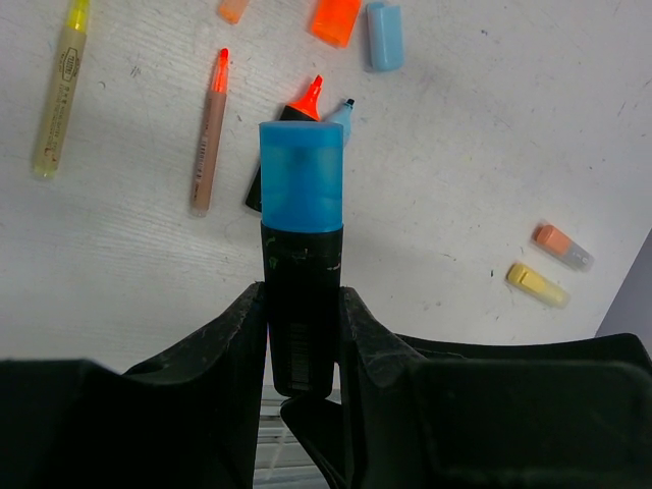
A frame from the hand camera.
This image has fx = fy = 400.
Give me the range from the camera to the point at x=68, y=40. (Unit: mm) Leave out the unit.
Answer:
207
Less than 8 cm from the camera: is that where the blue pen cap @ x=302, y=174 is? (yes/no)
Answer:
No.
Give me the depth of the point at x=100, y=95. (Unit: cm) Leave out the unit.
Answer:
22.8
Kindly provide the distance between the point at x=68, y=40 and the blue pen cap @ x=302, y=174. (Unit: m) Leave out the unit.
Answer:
0.177
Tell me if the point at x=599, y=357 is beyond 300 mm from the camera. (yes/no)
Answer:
No.
